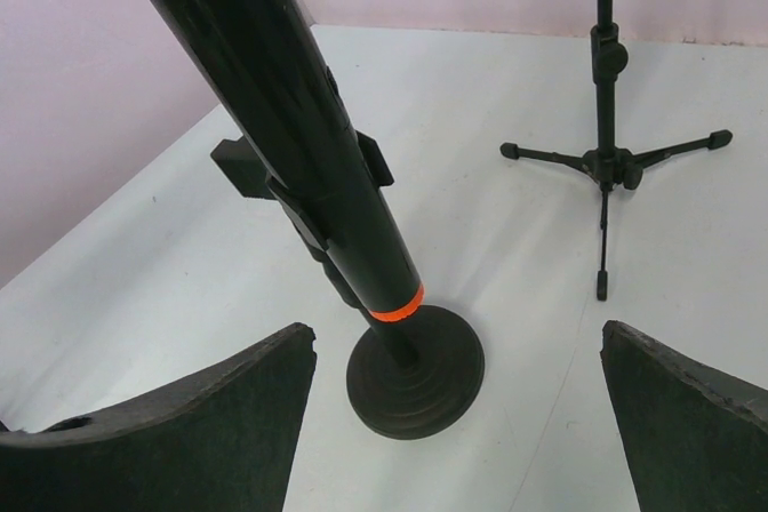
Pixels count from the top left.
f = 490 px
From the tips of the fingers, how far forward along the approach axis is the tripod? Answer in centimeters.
That'd be 25.4cm.
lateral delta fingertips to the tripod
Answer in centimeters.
Estimate: 12.8cm right.
